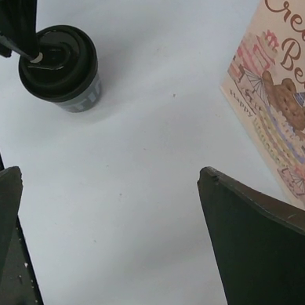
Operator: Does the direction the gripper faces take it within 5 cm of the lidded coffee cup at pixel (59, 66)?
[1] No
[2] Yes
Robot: [1] No
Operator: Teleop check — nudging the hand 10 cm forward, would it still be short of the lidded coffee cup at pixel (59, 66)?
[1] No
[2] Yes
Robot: [2] Yes
